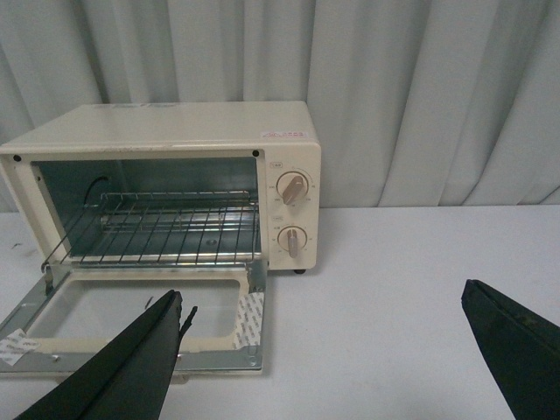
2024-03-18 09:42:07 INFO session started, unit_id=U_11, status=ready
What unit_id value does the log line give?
U_11
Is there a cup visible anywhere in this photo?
No, there is no cup in view.
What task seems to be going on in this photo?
The gripper seems to be working with the open toaster oven, perhaps to close its door or put something in.
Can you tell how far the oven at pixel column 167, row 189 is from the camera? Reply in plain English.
The photo places the oven at pixel column 167, row 189 at a depth of 545 millimeters.
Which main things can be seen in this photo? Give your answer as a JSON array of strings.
["toaster oven", "wire rack", "control knobs", "white table", "curtain", "black gripper fingers"]
